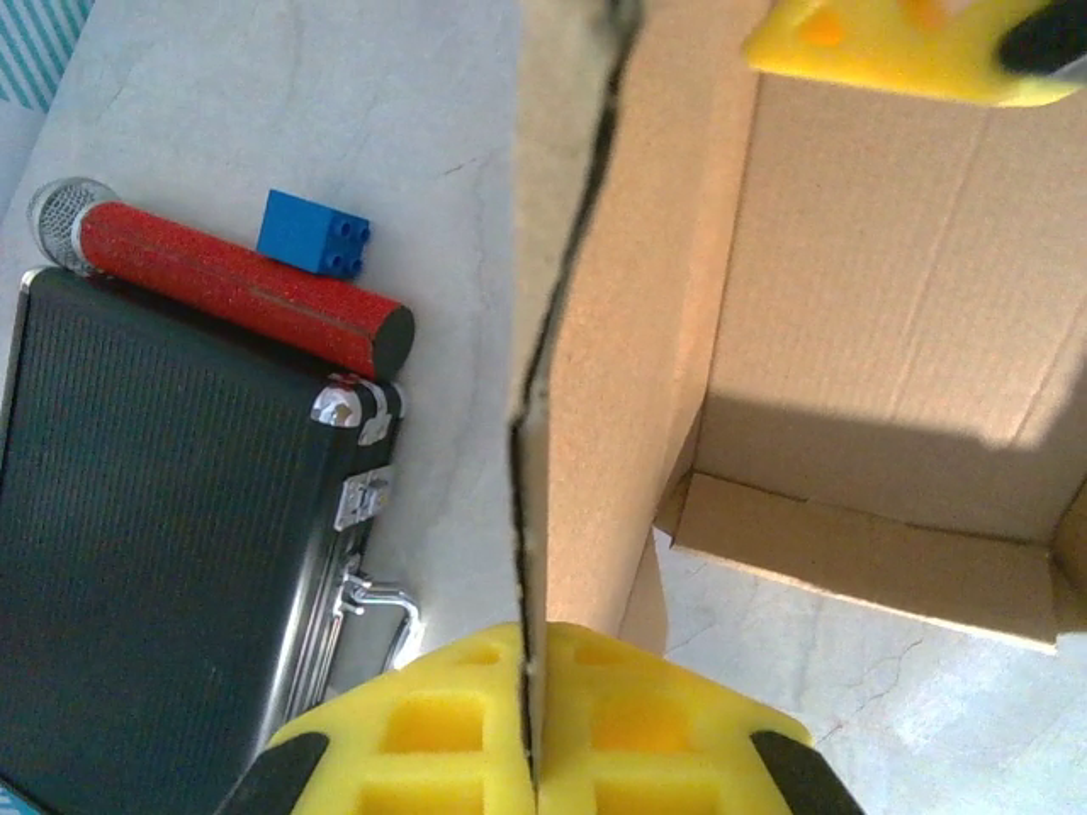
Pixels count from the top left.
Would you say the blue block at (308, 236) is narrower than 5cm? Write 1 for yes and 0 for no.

1

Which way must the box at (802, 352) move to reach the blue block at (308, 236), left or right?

left

